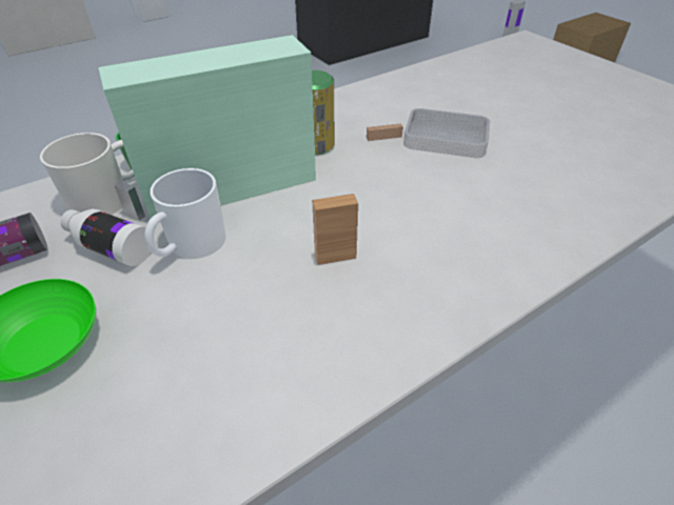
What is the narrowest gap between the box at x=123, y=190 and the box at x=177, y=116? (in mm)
6 mm
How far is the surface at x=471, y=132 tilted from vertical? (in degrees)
90°
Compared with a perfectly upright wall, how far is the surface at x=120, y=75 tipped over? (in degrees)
90°
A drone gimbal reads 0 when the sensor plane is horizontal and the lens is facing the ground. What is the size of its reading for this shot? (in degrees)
46°
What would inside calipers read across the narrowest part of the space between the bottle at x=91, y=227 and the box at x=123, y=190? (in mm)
33 mm
